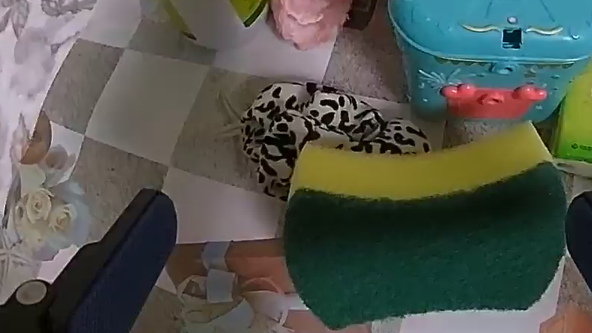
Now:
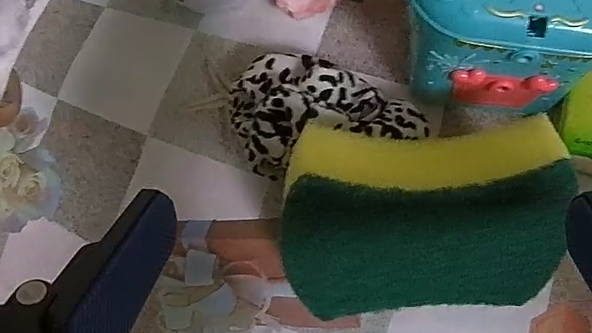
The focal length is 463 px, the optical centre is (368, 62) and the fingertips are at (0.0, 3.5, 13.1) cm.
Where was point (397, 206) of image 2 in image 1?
[387, 215]
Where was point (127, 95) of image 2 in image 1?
[149, 129]
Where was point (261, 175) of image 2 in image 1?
[272, 196]
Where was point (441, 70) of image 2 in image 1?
[432, 87]
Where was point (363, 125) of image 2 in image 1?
[364, 144]
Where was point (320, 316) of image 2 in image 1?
[330, 326]
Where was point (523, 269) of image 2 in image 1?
[519, 271]
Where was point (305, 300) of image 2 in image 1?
[314, 310]
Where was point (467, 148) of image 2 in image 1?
[454, 158]
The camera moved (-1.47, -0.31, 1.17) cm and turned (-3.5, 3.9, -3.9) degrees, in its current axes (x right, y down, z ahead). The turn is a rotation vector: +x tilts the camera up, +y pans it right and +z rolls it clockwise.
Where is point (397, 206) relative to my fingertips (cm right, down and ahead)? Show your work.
Match in image 1: (387, 215)
Lens distortion: small
Corrected for the turn = (387, 215) rotated by (3.5, -3.9, 3.9) degrees = (346, 184)
Parallax in x = 346 − 397 = -51 px
Pixels from centre = 346 − 368 = -22 px
Depth = (focal length × move right − pixels from centre × move ahead) ÷ parallax = (463 × (-1.47) − (-22) × 1.17) ÷ (-51) = (-680.61 − (-25.74)) ÷ (-51) = -654.87 ÷ (-51) = 12.8 cm
Right of the camera = (x − centre x) × depth ÷ focal length = (397 − 368) × 12.8 ÷ 463 = 0.8 cm
Down from the camera = (y − centre y) × depth ÷ focal length = (206 − 62) × 12.8 ÷ 463 = 4.0 cm
From the fingertips = (right, down, depth) − fingertips = (0.8, 4.0, 12.8) − (0.0, 3.5, 13.1) = (0.8, 0.5, -0.3) cm
Between the fingers? yes
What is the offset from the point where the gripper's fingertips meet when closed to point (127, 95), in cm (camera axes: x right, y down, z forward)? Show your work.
Match in image 1: (149, 129)
Lens distortion: too large to triangulate
Estimated depth ≈ 21.4 cm
Right of the camera ≈ -12.3 cm
Down from the camera ≈ 1.7 cm
From the fingertips = (right, down, depth) − fingertips = (-12.3, 1.7, 21.4) − (0.0, 3.5, 13.1) = (-12.3, -1.8, 8.3) cm
Between the fingers? no
